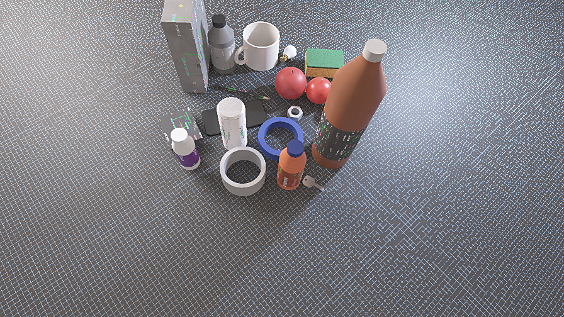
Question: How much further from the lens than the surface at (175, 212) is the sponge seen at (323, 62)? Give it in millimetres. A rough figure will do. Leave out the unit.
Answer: 159

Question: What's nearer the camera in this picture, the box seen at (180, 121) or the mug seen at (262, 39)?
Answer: box

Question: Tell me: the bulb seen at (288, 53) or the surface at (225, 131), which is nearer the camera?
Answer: surface at (225, 131)

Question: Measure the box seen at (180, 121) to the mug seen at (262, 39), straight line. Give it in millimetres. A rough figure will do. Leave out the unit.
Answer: 319

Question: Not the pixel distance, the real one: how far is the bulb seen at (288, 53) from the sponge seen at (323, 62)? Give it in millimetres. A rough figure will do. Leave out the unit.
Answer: 94

